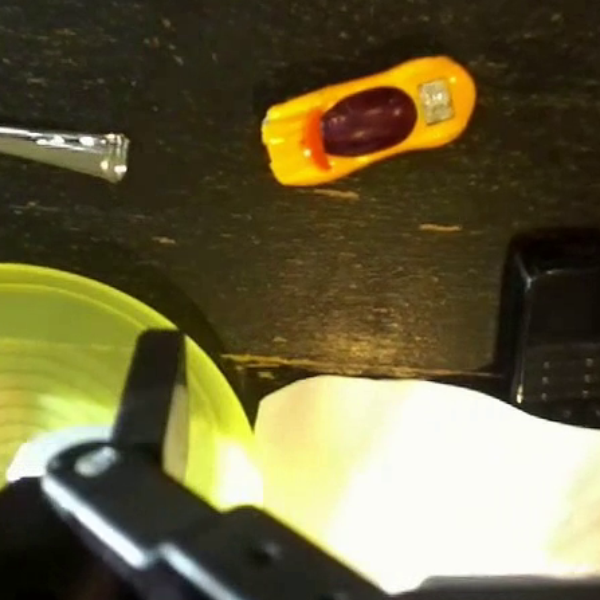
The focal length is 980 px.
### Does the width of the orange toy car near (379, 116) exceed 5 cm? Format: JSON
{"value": false}

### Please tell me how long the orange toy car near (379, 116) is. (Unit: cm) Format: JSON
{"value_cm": 7.5}

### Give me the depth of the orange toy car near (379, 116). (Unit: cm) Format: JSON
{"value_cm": 32.8}

